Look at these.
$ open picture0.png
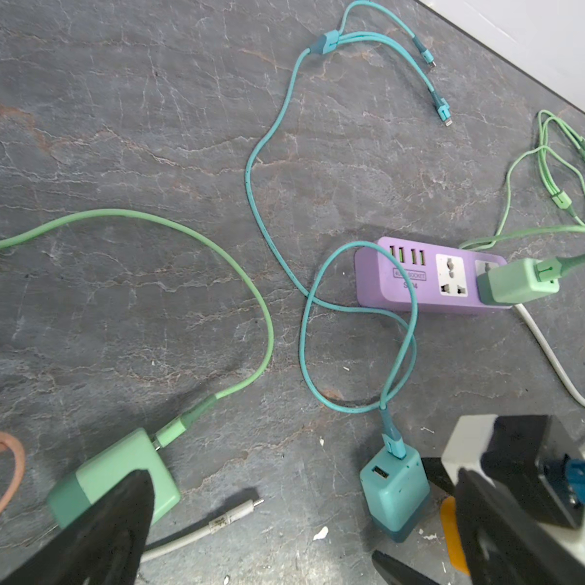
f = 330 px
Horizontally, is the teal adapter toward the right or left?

right

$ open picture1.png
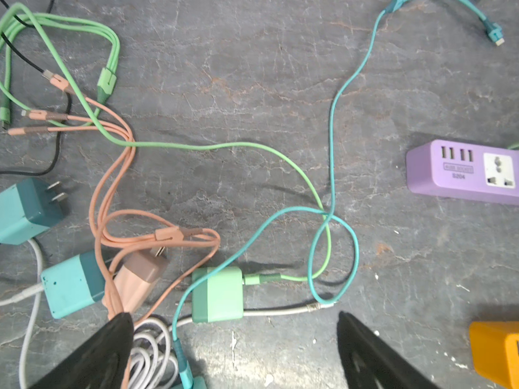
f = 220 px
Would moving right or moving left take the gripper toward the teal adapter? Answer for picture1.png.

left

